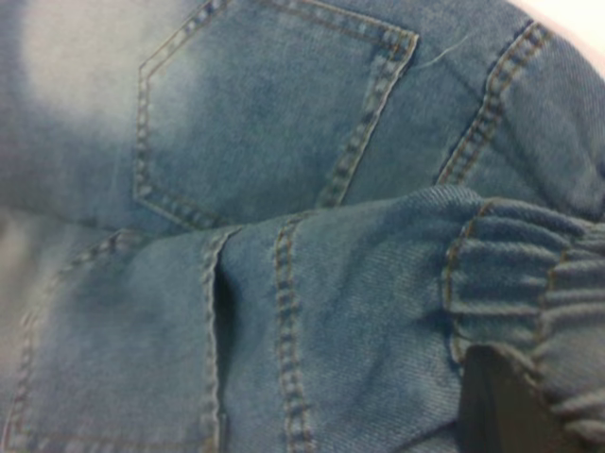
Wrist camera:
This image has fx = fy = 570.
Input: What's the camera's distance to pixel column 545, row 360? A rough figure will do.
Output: That's 4 in.
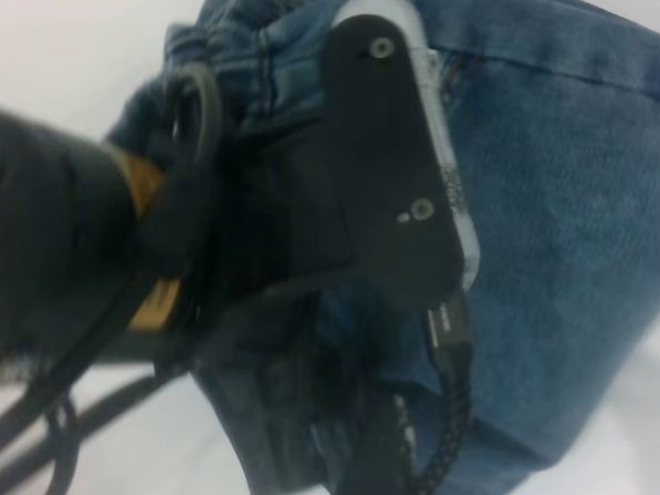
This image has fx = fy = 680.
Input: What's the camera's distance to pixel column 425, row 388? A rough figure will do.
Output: That's 9 in.
